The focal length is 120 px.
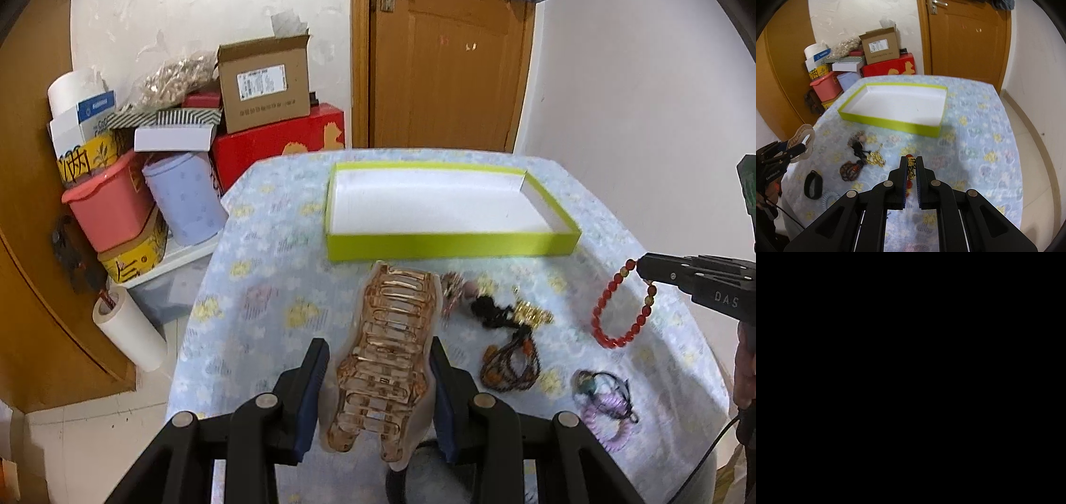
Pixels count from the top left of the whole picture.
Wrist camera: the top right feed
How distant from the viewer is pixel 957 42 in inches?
28.41

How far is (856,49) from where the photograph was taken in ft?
2.12

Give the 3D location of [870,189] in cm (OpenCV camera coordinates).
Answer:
(-6.7, 10.0, 17.6)

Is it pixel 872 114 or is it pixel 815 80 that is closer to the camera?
pixel 872 114

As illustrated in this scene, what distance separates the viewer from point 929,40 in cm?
73.7

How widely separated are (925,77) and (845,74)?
609 mm

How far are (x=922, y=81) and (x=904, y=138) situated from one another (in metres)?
0.25

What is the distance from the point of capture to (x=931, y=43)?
0.74 meters

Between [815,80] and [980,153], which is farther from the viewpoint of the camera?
[815,80]

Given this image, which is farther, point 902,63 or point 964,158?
point 902,63

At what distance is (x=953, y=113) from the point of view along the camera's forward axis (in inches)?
10.70

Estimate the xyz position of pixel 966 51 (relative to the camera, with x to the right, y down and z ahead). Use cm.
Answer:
(48.2, -67.3, 77.6)

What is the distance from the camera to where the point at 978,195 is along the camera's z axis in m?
0.05

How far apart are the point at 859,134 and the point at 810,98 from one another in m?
0.83

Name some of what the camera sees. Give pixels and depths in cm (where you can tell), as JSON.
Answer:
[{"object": "gold charm", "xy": [911, 168], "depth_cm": 12.4}, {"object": "pale blue flowered cloth", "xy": [978, 135], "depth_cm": 22.0}, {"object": "table", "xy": [891, 123], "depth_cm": 24.0}, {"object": "black band", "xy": [814, 187]}]

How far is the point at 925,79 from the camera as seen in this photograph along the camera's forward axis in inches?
15.79

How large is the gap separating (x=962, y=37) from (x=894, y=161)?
103.8 cm

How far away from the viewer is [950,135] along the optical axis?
0.23 m
